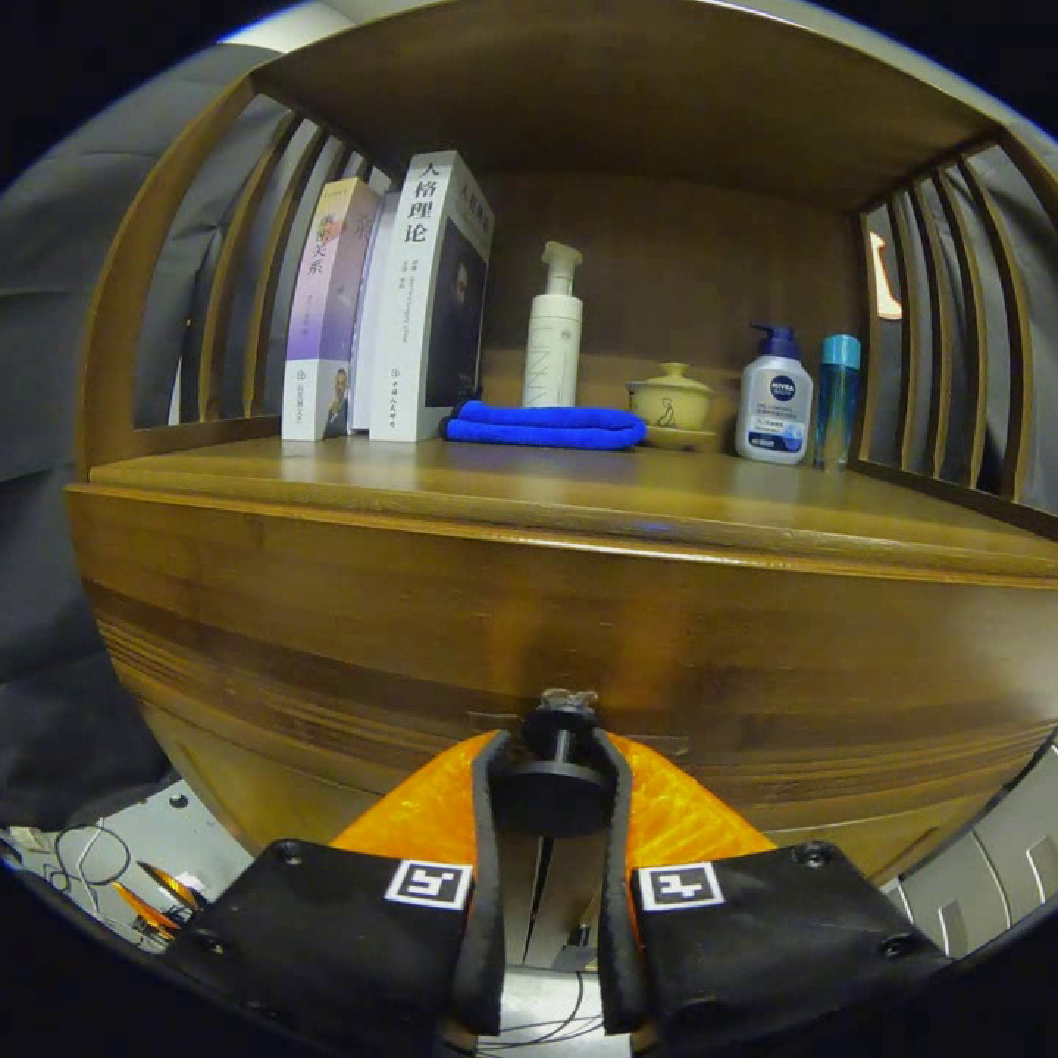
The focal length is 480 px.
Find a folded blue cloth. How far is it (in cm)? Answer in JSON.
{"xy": [542, 426], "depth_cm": 31.6}
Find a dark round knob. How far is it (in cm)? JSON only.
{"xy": [554, 786], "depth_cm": 10.8}
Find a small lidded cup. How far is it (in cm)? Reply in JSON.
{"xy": [670, 401], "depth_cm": 36.4}
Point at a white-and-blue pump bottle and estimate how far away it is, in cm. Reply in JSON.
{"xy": [776, 397], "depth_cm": 35.5}
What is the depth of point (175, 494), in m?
0.15
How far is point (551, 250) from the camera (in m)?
0.32
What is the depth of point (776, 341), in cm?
34.5
